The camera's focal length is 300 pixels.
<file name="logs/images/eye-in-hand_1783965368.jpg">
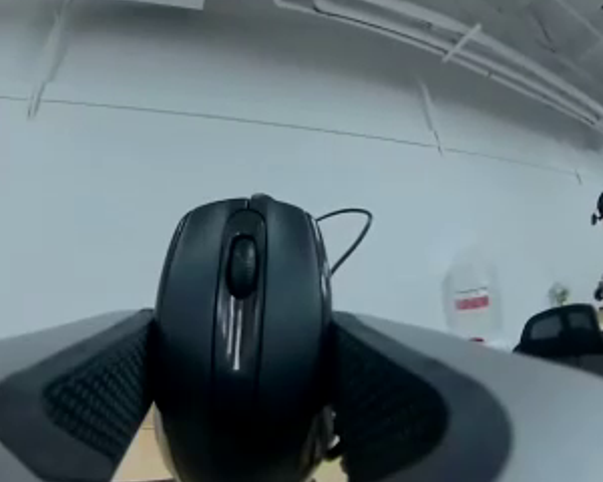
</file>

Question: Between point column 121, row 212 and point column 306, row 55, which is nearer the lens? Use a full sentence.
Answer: Of point column 306, row 55 and point column 121, row 212, the camera is closer to point column 121, row 212.

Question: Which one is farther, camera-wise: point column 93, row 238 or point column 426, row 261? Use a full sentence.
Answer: Of point column 93, row 238 and point column 426, row 261, the more remote from the camera is point column 426, row 261.

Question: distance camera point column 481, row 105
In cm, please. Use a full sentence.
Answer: In camera coordinates, point column 481, row 105 has a depth of 249 centimeters.

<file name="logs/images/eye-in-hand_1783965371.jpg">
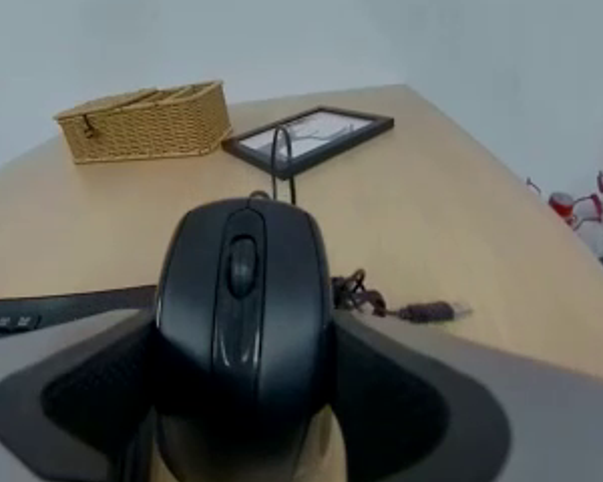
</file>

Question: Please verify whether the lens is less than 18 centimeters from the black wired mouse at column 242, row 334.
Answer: yes

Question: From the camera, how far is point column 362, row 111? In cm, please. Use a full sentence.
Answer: The estimated depth of point column 362, row 111 from the camera is 48 centimeters.

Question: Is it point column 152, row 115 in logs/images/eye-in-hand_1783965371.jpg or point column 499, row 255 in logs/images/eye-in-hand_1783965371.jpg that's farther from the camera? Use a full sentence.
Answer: Between point column 152, row 115 in logs/images/eye-in-hand_1783965371.jpg and point column 499, row 255 in logs/images/eye-in-hand_1783965371.jpg, the greater distance from the camera belongs to point column 152, row 115 in logs/images/eye-in-hand_1783965371.jpg.

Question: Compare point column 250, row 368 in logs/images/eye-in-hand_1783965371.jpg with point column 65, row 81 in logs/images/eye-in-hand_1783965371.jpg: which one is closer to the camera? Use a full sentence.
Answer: Of point column 250, row 368 in logs/images/eye-in-hand_1783965371.jpg and point column 65, row 81 in logs/images/eye-in-hand_1783965371.jpg, the one in front from the camera's view is point column 250, row 368 in logs/images/eye-in-hand_1783965371.jpg.

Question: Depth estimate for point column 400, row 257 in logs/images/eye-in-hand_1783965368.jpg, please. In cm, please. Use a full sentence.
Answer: The z-distance from the camera to point column 400, row 257 in logs/images/eye-in-hand_1783965368.jpg is 170 centimeters.

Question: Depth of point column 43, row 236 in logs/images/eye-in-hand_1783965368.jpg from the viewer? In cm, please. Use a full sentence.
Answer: The distance from the camera to point column 43, row 236 in logs/images/eye-in-hand_1783965368.jpg comes out to 104 centimeters.

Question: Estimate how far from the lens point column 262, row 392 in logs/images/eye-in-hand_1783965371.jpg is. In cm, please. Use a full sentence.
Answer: The distance from the camera to point column 262, row 392 in logs/images/eye-in-hand_1783965371.jpg is 9 centimeters.

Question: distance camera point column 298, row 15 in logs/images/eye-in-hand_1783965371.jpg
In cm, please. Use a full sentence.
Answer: Point column 298, row 15 in logs/images/eye-in-hand_1783965371.jpg lies at roughly 52 centimeters from the camera.

